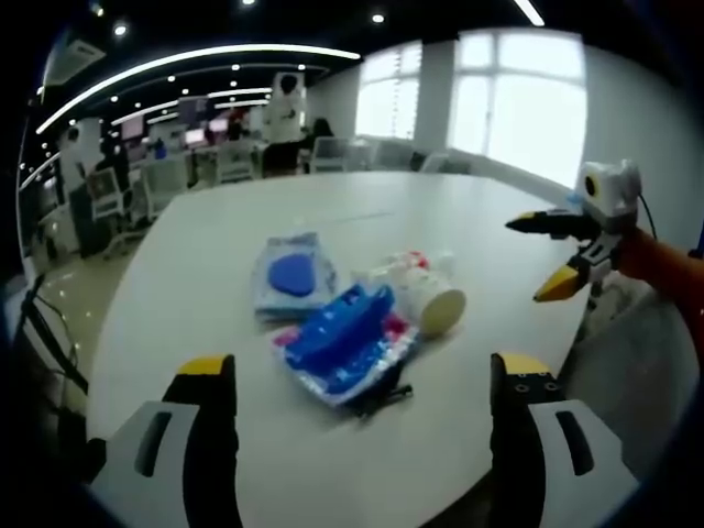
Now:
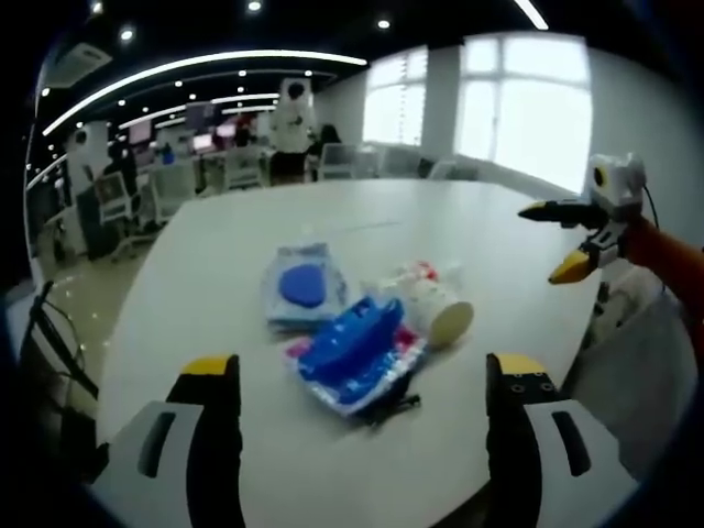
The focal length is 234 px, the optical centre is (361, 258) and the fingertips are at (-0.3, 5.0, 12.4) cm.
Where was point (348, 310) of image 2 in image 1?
[337, 298]
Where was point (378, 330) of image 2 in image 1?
[368, 318]
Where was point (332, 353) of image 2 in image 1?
[321, 341]
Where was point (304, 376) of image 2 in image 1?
[291, 365]
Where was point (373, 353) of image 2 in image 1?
[362, 342]
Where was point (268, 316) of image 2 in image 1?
[256, 306]
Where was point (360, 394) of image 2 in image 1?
[349, 384]
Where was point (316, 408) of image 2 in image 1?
[304, 398]
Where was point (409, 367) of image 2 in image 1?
[401, 357]
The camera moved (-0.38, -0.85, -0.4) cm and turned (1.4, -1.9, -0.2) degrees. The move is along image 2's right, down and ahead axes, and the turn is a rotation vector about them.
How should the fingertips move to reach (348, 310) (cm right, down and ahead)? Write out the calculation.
Same point in image 1: (337, 298)
Lens distortion: small
Corrected for the turn = (337, 298) rotated by (-1.4, 1.9, 0.2) degrees = (345, 304)
Parallax in y = 304 - 310 = -6 px, too small to triangulate
Depth by eye: about 29.0 cm
Right of the camera = (x - centre x) * depth / focal length = (348 - 361) * 29.0 / 234 = -1.6 cm
Down from the camera = (y - centre y) * depth / focal length = (310 - 258) * 29.0 / 234 = 6.4 cm
From the fingertips = (right, down, depth) - fingertips = (-1.6, 6.4, 29.0) - (-0.3, 5.0, 12.4) = (-1.3, 1.4, 16.6) cm
Between the fingers? no
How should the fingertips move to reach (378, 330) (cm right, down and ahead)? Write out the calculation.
Same point in image 1: (368, 318)
Lens distortion: small
Corrected for the turn = (368, 318) rotated by (-1.4, 1.9, 0.2) degrees = (376, 324)
Parallax in y = 324 - 330 = -6 px, too small to triangulate
Depth by eye: about 23.6 cm
Right of the camera: about 1.8 cm
Down from the camera: about 7.5 cm
From the fingertips = (right, down, depth) - fingertips = (1.8, 7.5, 23.6) - (-0.3, 5.0, 12.4) = (2.1, 2.5, 11.2) cm
Between the fingers? no
